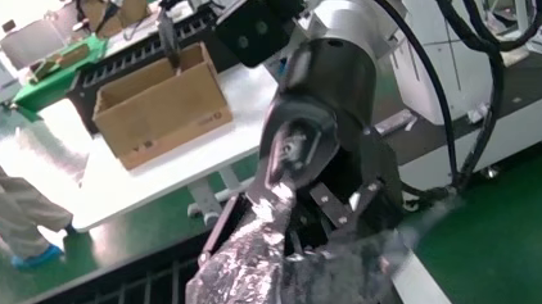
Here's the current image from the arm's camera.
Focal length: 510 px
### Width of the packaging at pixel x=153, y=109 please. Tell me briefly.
The width of the packaging at pixel x=153, y=109 is 0.30 m.

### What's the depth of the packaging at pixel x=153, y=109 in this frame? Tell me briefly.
In this image, the depth of the packaging at pixel x=153, y=109 is roughly 1.22 m.

